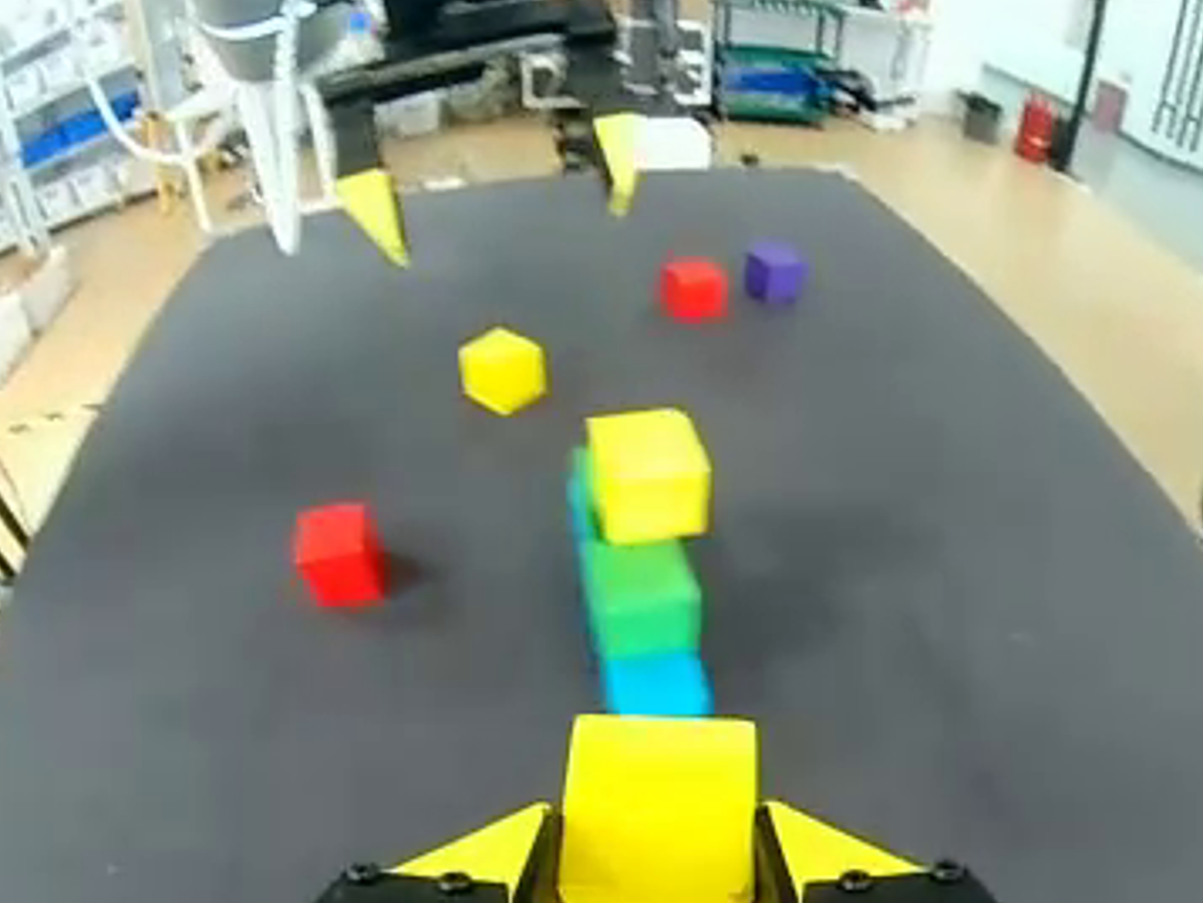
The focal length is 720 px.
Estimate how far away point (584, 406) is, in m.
0.380
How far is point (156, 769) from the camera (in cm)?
22.2
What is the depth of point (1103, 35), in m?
2.819
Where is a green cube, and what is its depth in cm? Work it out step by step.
Position in the image: (641, 587)
Edges: (588, 599), (699, 599)
Size in pixels = 699 − 588 = 111 px
Real size ≈ 3.4 cm
Distance from the camera = focal length × real size / size in pixels = 720 × 3.4 / 111 = 22.1 cm
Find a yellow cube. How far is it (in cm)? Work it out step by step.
Position in the image: (648, 463)
Edges: (643, 411), (659, 541)
Size in pixels = √((659 − 643)² + (541 − 411)²) = 131 px
Real size ≈ 4.3 cm
Distance from the camera = focal length × real size / size in pixels = 720 × 4.3 / 131 = 23.6 cm
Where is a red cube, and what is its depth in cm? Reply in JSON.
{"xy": [335, 537], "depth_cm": 27.0}
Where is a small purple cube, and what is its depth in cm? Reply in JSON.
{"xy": [776, 274], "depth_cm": 44.9}
